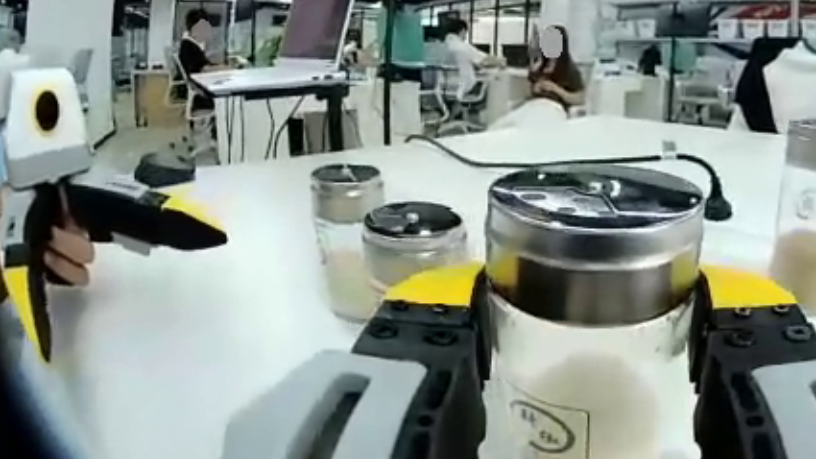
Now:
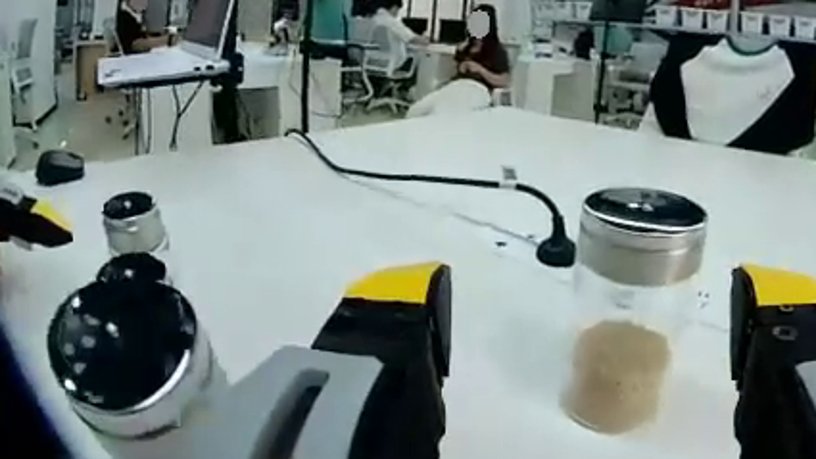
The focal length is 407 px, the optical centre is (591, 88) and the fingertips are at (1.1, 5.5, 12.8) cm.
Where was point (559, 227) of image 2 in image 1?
[716, 187]
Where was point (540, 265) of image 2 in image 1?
[703, 221]
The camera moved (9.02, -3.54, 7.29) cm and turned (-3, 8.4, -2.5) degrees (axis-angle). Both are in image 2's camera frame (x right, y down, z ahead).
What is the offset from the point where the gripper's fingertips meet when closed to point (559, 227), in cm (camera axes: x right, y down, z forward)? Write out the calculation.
Match in image 1: (716, 187)
Lens distortion: too large to triangulate
Depth by eye ≈ 32.7 cm
Right of the camera ≈ -2.7 cm
Down from the camera ≈ 11.7 cm
Offset = (right, down, depth) - fingertips = (-2.7, 11.7, 32.7) - (1.1, 5.5, 12.8) = (-3.8, 6.2, 19.9) cm
Would the fingertips close on that exact spot? no
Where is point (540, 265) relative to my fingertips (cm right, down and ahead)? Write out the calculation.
Match in image 1: (703, 221)
Lens distortion: too large to triangulate
Depth by eye ≈ 31.9 cm
Right of the camera ≈ -4.3 cm
Down from the camera ≈ 15.1 cm
Offset = (right, down, depth) - fingertips = (-4.3, 15.1, 31.9) - (1.1, 5.5, 12.8) = (-5.4, 9.6, 19.1) cm
Would the fingertips close on that exact spot? no
